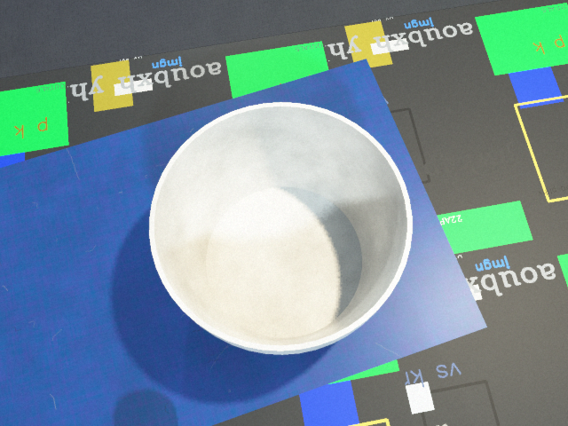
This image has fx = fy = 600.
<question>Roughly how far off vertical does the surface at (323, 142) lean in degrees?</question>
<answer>7</answer>
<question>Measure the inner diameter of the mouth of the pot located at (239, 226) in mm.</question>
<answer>194</answer>
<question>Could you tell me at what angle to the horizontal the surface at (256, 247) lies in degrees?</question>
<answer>0</answer>
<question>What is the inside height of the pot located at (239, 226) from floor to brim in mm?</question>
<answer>118</answer>
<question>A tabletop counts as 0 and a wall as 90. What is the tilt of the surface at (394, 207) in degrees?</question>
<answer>85</answer>
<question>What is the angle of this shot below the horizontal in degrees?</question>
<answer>70</answer>
